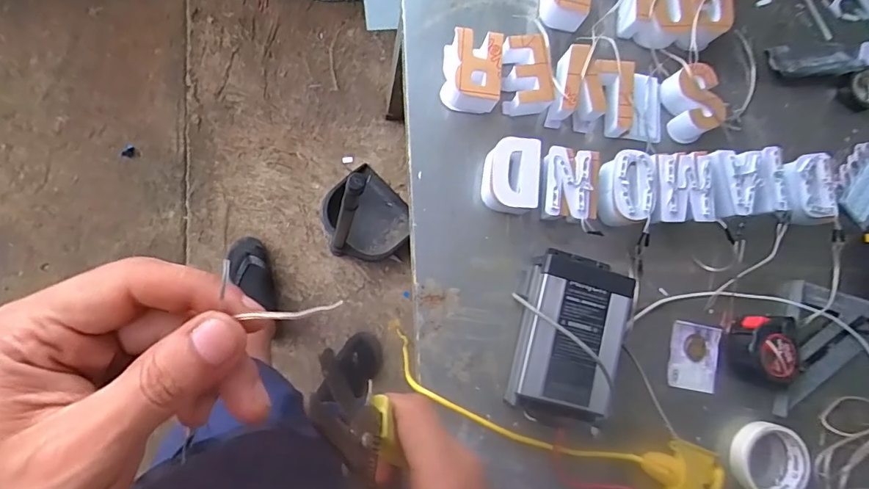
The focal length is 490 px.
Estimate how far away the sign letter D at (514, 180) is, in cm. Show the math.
Opposite edges: (510, 136), (510, 213)
True size: about 9.2 cm
Size in pixels = 213 - 136 = 77 px
Distance from the camera = focal length * true size / size in pixels = 490 * 9.2 / 77 = 58.5 cm
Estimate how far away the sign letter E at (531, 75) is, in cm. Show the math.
Opposite edges: (526, 34), (528, 115)
True size: about 10.2 cm
Size in pixels = sqrt((528 - 526)^2 + (115 - 34)^2) = 81 px
Distance from the camera = focal length * true size / size in pixels = 490 * 10.2 / 81 = 61.7 cm
